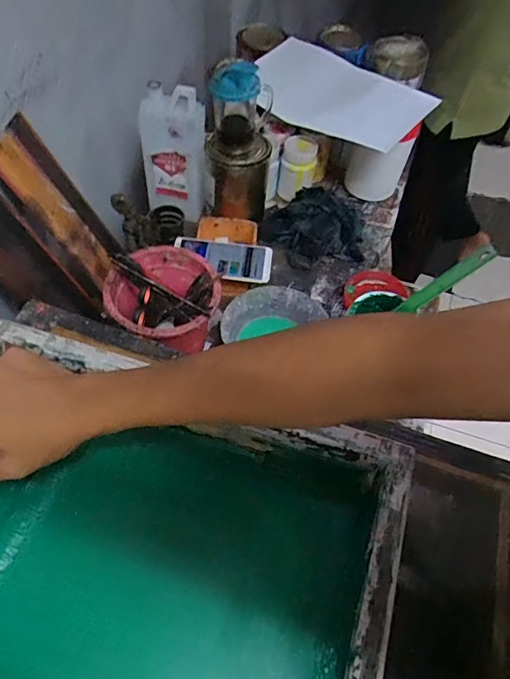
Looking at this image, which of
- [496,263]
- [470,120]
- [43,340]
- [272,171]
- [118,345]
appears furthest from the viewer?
[496,263]

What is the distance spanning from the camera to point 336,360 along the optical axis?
12.02 inches

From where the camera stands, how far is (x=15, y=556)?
380 millimetres

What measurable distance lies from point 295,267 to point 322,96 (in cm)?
47.0

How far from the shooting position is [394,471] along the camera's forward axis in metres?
0.434

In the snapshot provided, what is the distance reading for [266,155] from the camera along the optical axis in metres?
0.786

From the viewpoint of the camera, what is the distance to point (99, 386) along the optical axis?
0.354 meters

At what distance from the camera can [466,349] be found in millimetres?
275

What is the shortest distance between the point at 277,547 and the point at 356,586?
0.250 ft

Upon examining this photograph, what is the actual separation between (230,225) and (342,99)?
452 millimetres

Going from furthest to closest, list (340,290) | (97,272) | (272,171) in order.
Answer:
(272,171) > (340,290) > (97,272)

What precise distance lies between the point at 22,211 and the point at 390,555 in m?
0.585

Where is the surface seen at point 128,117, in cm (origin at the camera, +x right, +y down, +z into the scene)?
(-23.2, -39.7, 88.7)

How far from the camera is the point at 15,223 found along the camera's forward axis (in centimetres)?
59.9

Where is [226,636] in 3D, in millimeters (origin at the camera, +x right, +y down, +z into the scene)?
(-24, 253, 371)

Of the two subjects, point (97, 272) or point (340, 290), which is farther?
point (340, 290)

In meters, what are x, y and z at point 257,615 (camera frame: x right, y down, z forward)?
(0.003, 0.241, 0.383)

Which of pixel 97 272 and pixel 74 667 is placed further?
pixel 97 272

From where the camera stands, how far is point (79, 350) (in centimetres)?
47.5

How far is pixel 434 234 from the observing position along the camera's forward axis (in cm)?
180.7

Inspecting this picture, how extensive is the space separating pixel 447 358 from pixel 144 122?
26.00 inches

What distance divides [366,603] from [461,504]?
0.577ft
